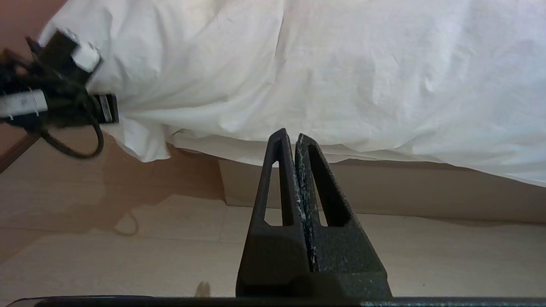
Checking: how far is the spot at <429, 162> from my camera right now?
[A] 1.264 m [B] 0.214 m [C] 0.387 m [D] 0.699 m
D
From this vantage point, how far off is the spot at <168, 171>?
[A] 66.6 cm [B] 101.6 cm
B
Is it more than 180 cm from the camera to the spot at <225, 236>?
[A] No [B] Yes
A
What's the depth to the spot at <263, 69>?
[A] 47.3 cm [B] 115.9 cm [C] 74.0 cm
A
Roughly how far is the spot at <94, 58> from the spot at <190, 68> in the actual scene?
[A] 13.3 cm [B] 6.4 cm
A
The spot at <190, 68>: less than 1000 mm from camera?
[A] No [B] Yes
B
